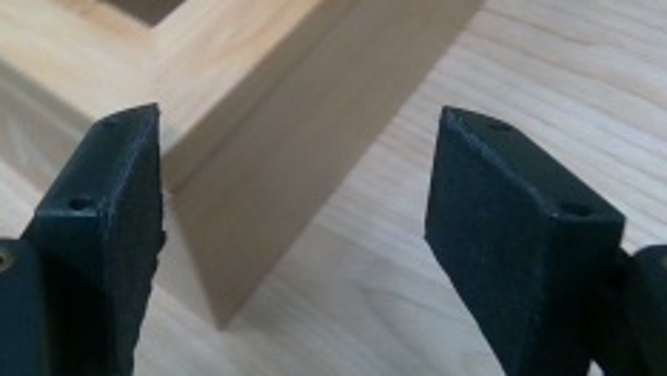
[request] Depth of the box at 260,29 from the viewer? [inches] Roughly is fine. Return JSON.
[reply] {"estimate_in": 5}
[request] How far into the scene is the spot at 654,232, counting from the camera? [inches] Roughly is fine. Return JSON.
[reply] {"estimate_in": 8}
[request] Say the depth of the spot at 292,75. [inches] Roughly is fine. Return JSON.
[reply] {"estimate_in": 5}
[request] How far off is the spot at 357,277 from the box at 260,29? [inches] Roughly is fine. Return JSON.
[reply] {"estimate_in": 3}
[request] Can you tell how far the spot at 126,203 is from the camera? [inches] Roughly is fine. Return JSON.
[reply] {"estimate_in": 3}
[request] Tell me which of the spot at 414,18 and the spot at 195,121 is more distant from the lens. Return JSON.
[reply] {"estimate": "spot at 414,18"}
